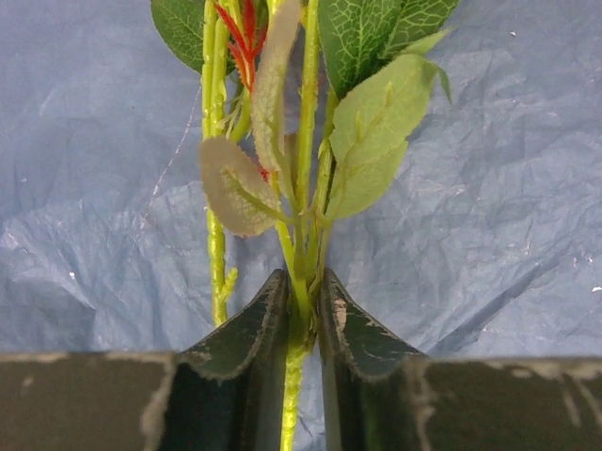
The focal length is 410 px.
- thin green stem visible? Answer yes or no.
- yes
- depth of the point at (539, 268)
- 5.4 inches
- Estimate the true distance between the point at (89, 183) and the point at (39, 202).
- 0.9 inches
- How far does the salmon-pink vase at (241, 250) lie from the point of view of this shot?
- not in frame
